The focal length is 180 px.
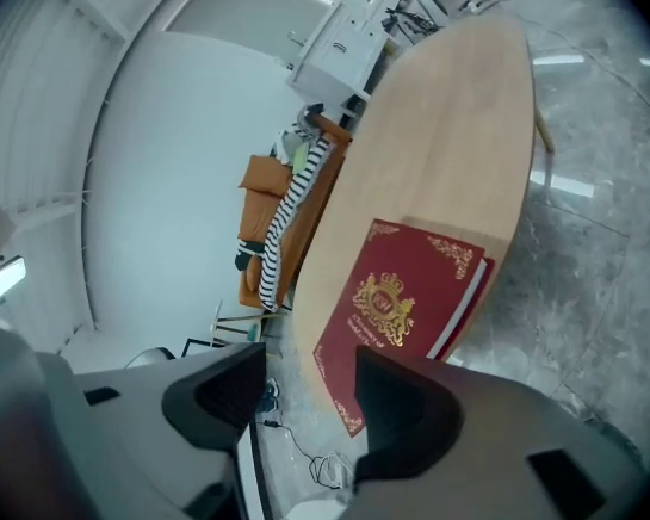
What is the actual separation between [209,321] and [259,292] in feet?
4.28

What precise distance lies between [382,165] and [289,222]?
1.07 m

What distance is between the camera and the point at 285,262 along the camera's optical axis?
1.45 metres

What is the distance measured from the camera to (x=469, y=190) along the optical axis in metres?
0.19

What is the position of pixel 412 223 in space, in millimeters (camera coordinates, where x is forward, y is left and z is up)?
(266, -137, 56)

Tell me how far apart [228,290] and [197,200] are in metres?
1.15

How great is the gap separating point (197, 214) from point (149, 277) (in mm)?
1084

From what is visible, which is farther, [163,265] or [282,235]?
[163,265]

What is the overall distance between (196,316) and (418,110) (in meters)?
2.87

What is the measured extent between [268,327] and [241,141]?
230.6 centimetres

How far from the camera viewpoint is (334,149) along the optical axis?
1.21 m

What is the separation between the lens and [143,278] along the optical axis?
1618 mm

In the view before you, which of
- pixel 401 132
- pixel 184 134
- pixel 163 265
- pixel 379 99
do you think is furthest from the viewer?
pixel 163 265

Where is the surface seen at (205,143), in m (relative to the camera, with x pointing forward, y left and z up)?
(1.367, 1.169, 1.163)

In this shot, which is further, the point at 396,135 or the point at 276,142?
the point at 276,142

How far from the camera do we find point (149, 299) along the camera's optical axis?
173.5cm

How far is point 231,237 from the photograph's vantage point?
1.85 metres

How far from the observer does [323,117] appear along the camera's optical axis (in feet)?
3.59

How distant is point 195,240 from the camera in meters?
1.71

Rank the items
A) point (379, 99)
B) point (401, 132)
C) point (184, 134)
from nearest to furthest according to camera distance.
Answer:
point (401, 132)
point (379, 99)
point (184, 134)

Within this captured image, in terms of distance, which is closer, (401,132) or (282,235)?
(401,132)

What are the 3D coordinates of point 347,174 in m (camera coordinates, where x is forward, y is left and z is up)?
(0.494, -0.069, 0.249)

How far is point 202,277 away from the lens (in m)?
1.90
